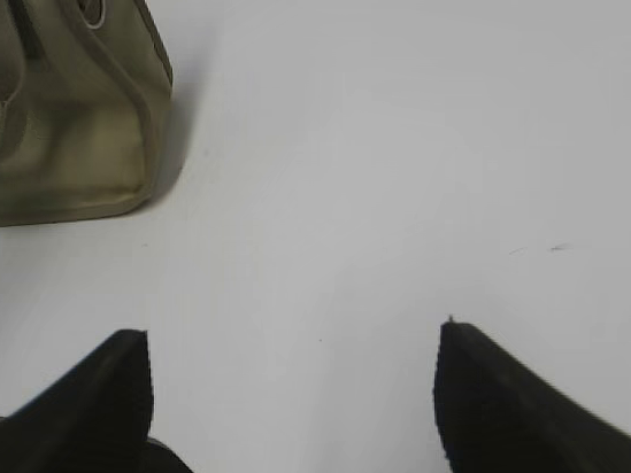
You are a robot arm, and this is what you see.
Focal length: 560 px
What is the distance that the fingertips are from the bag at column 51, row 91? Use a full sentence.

From the fingertips, the distance to the bag at column 51, row 91 comes to 327mm.

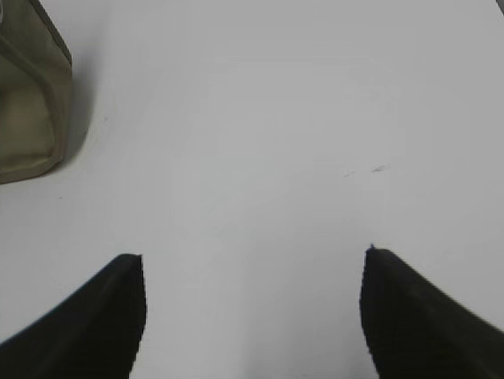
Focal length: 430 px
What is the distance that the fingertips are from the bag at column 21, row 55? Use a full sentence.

From the fingertips, the distance to the bag at column 21, row 55 comes to 325mm.

